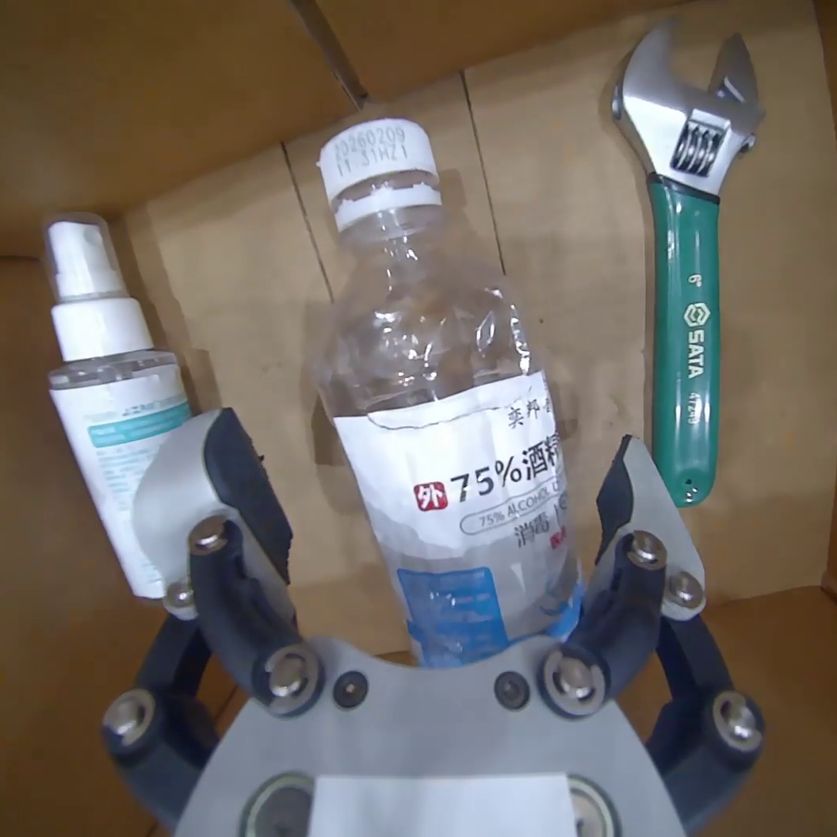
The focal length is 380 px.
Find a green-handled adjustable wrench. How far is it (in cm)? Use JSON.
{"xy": [689, 316], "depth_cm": 12.2}
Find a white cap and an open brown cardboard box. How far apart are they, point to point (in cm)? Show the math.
White cap: pixel (380, 155), depth ≈ 8.7 cm
Open brown cardboard box: pixel (181, 96), depth ≈ 8.7 cm
Gap across the image ≈ 5.3 cm
Depth gap = 8.7 − 8.7 = 0.0 cm
Distance = √(gap across the image² + depth gap²) = √(5.3² + 0.0²) = 5.3 cm
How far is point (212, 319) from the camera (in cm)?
14.3
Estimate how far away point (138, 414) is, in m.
0.129
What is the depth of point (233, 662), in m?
0.064
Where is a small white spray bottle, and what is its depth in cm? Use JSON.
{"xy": [112, 397], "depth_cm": 12.5}
